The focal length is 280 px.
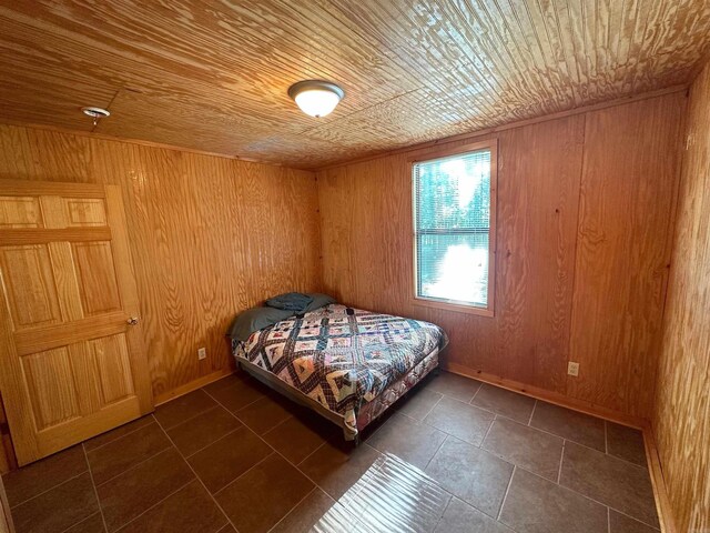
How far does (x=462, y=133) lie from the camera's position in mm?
2559

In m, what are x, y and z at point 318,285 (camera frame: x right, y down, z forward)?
(-0.53, 0.29, 4.11)

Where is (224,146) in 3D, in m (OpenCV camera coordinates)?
(-1.25, -1.15, 2.65)

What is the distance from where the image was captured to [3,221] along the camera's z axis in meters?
1.80

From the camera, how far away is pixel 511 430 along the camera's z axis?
206 cm

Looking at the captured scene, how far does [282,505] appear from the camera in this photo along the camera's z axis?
1.57 metres

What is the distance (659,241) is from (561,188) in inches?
27.1

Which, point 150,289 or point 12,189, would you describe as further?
point 150,289

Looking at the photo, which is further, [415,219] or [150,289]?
[415,219]

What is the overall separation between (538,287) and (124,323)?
347 centimetres

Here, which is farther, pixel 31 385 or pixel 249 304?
pixel 249 304

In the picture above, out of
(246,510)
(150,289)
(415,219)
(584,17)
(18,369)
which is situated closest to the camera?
(584,17)

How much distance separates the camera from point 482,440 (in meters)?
1.98

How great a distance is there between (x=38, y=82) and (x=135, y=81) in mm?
479

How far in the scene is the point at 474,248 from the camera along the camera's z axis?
2.68m

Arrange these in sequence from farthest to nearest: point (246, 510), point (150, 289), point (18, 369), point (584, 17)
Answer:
point (150, 289) → point (18, 369) → point (246, 510) → point (584, 17)

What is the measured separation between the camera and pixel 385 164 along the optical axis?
315cm

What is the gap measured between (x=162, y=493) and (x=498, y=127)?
357cm

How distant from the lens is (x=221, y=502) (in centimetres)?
160

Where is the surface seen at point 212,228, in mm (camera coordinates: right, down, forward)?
(-1496, -402, 2908)

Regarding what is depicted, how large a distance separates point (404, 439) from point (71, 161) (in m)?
3.26

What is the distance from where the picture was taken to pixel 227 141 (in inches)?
99.4

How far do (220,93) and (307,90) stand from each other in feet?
1.81
